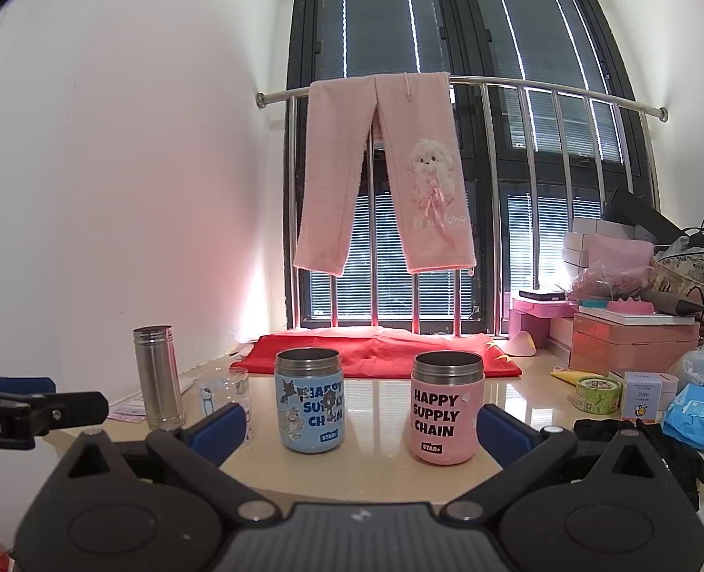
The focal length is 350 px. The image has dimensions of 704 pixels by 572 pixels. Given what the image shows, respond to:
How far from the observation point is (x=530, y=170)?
100.2 centimetres

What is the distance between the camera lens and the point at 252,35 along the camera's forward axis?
40.83 inches

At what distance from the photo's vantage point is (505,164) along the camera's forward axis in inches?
42.36

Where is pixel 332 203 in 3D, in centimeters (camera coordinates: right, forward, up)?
(-5.9, 104.7, 24.8)

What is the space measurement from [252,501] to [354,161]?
1.080 metres

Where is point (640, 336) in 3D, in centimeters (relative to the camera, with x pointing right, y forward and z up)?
(50.6, 46.4, -7.4)

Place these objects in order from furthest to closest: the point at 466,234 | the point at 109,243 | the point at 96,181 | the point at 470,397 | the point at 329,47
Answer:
1. the point at 329,47
2. the point at 466,234
3. the point at 109,243
4. the point at 96,181
5. the point at 470,397

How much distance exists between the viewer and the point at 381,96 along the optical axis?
103.3 cm

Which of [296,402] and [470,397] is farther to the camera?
[296,402]

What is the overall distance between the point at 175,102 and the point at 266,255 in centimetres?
66.6

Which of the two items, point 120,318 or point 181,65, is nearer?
point 120,318

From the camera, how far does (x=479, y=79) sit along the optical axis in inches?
39.52

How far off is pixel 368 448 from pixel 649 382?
39.8cm

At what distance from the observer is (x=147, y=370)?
43.6 cm

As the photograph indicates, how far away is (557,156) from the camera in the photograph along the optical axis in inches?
39.82

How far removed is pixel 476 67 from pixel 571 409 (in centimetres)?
122.3

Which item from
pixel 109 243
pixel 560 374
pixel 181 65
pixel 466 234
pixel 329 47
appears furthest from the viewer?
pixel 329 47

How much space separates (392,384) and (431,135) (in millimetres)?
750

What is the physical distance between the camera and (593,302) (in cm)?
60.4

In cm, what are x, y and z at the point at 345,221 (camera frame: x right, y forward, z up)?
(-1.9, 104.0, 19.1)

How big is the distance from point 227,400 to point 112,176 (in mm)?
492

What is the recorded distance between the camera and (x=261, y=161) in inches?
47.69

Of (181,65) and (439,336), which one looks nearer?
(181,65)
